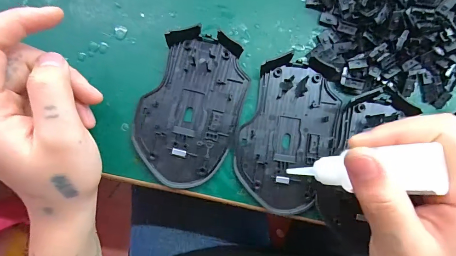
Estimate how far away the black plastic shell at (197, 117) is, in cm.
21.6
